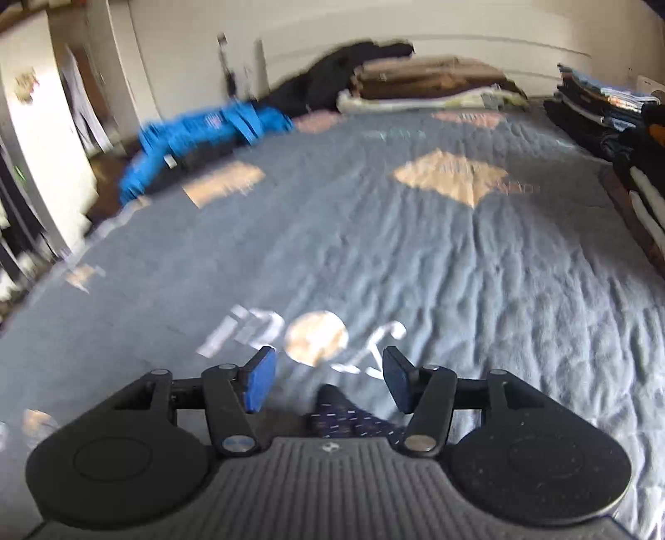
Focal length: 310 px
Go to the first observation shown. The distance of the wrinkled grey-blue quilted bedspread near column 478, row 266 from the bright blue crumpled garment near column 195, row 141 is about 87.0 cm.
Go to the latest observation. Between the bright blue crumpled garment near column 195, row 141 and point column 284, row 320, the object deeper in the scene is the bright blue crumpled garment near column 195, row 141.
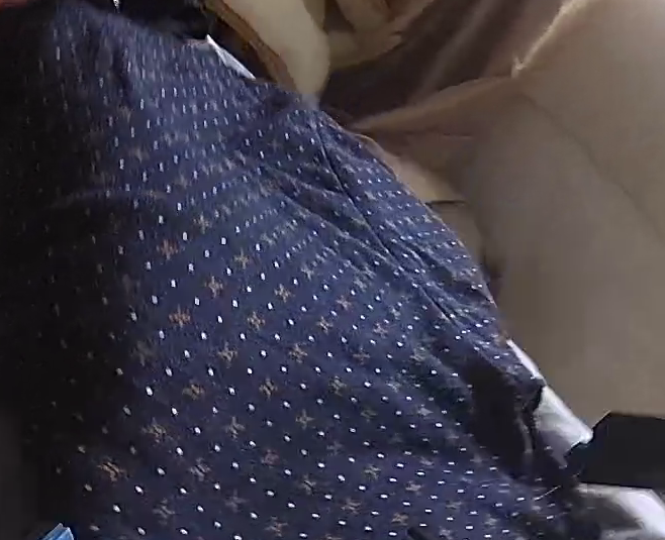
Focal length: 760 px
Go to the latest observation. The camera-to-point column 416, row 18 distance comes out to 116.1 cm.
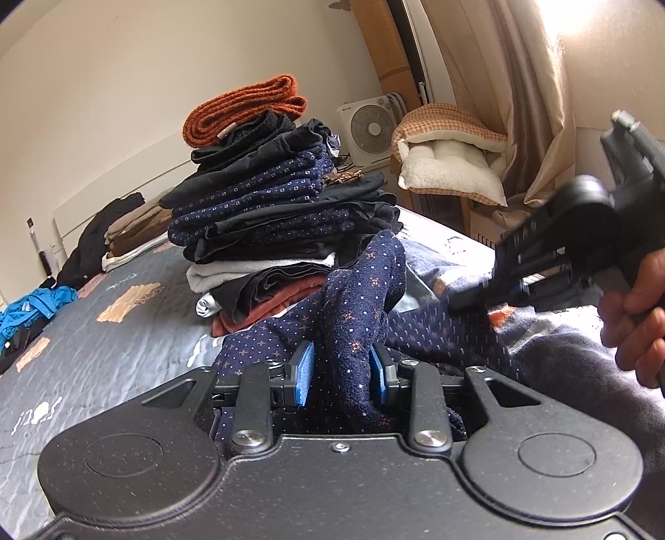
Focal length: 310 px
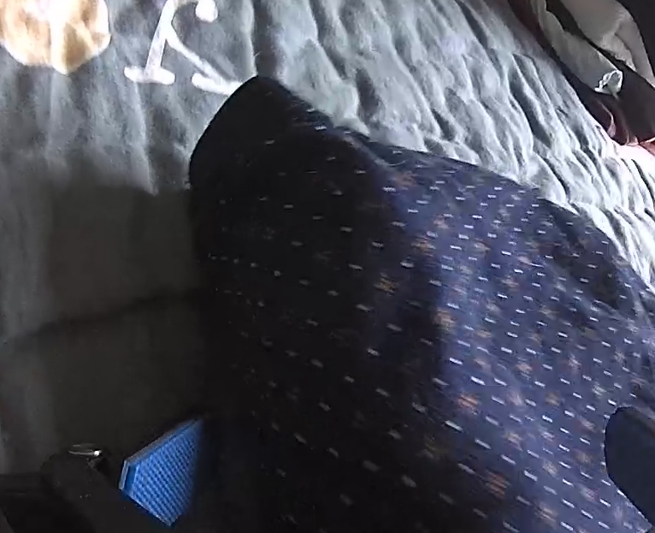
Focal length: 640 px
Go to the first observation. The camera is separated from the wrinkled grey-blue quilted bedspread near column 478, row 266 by 31.3 cm.
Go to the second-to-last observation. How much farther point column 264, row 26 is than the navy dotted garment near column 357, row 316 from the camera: 118.7 cm.
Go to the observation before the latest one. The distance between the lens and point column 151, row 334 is 46.1 cm.
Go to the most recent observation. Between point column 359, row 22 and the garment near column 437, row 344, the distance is 23.5 cm.
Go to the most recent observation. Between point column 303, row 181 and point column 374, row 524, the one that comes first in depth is point column 374, row 524.
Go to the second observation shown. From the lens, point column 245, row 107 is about 32.5 cm away.
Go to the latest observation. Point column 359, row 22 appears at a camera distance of 32.5 cm.
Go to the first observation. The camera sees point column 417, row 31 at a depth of 101.0 cm.
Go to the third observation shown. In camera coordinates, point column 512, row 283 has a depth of 17.3 cm.
